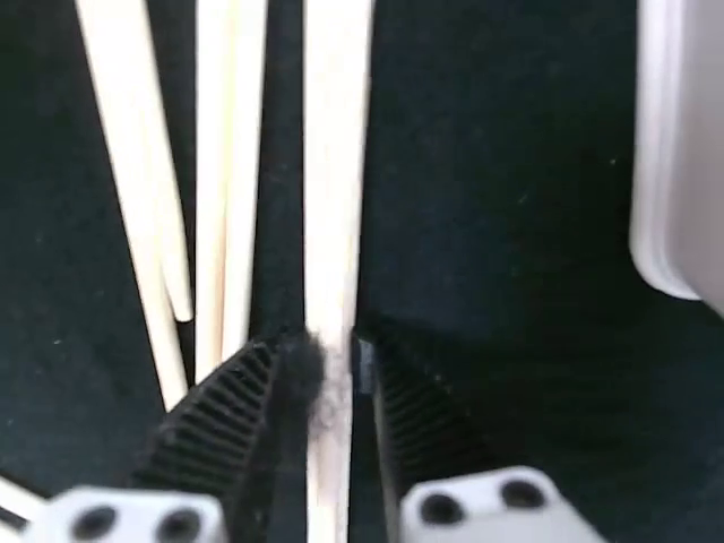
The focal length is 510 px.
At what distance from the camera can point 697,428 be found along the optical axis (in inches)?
4.96

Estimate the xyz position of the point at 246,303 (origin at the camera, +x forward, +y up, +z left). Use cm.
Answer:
(11.1, -0.9, 2.4)

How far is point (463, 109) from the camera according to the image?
0.094 m

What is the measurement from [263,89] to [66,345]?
0.073m

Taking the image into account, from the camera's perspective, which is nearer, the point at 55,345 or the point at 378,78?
the point at 378,78

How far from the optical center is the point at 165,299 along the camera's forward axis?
0.111 metres

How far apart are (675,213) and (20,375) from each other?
0.145m

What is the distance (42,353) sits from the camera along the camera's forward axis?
0.117 m

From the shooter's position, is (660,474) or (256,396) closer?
(256,396)

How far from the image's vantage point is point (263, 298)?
11.1cm

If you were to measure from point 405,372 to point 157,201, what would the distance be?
0.060 meters

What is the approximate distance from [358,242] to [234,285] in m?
0.028

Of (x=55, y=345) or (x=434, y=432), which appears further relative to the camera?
(x=55, y=345)

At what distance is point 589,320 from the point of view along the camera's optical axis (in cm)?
11.3

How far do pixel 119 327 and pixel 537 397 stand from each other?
3.83 inches

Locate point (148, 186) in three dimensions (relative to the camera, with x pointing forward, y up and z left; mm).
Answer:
(100, 15, 40)

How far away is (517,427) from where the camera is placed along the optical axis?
4.96 inches

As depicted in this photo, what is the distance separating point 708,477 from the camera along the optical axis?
0.437 feet

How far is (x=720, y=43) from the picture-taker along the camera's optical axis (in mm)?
83

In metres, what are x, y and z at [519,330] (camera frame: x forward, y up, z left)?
(0.114, -0.015, -0.036)
